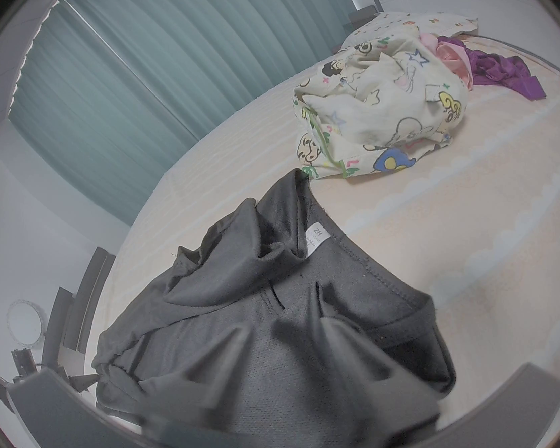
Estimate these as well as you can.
**Say whether the spot at column 185, row 131 sits closer to the lens than the spot at column 152, row 173 does. Return a boolean.**
true

**What's the distance from my viewpoint to the spot at column 410, row 314 (mm)? Number only.**
77

**The spot at column 410, row 314 and the spot at column 152, row 173: distance (mm)? Number only.**
2146

**Looking at this photo, what's the depth of the spot at column 397, row 201 (mm)? Number only.**
127

**How much more distant than the spot at column 198, row 189 is the spot at column 125, row 185 (mm)? Number only.**
1176

